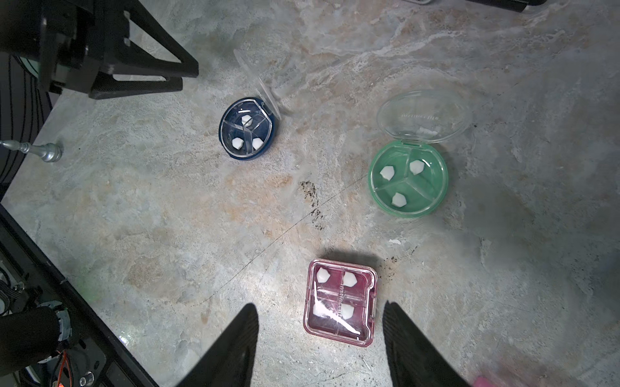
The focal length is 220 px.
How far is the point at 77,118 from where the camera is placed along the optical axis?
0.36m

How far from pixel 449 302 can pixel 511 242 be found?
0.08 metres

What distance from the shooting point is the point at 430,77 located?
240 millimetres

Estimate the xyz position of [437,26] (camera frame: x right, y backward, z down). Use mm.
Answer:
(140, -246, -174)

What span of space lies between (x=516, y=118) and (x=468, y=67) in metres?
0.07

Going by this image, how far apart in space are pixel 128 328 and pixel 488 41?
539 millimetres

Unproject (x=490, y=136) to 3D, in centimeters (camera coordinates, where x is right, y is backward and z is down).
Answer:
(17.9, -22.0, -5.2)

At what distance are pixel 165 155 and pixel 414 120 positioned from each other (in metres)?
0.33

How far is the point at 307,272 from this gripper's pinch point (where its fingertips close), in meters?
0.15

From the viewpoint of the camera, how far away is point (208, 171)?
0.29 metres

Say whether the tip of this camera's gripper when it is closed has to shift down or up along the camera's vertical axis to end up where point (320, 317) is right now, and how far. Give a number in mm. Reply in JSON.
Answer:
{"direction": "down", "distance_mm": 66}

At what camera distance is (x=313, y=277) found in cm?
22.2

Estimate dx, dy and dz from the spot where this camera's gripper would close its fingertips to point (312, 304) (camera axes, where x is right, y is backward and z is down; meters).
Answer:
(-0.001, -0.123, 0.055)

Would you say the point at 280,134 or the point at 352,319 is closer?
the point at 352,319

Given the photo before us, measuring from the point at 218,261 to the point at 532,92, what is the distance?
0.38 meters

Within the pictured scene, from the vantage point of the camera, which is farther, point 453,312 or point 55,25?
point 453,312

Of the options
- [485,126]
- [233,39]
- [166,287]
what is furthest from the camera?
[233,39]

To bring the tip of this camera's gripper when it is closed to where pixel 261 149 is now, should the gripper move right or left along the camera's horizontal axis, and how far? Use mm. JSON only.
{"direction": "left", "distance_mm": 61}

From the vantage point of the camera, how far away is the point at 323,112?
0.860ft

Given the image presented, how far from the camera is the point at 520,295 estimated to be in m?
0.20

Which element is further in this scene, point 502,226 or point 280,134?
point 280,134

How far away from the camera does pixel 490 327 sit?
198 millimetres

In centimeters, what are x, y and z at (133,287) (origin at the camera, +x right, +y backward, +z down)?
(-24.2, -29.1, 12.0)

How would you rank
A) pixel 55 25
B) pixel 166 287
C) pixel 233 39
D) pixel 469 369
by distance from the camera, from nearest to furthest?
1. pixel 55 25
2. pixel 469 369
3. pixel 166 287
4. pixel 233 39

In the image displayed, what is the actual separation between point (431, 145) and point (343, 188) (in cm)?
10.1

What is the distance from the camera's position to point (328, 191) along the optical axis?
247 millimetres

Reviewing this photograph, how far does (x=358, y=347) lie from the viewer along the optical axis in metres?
0.22
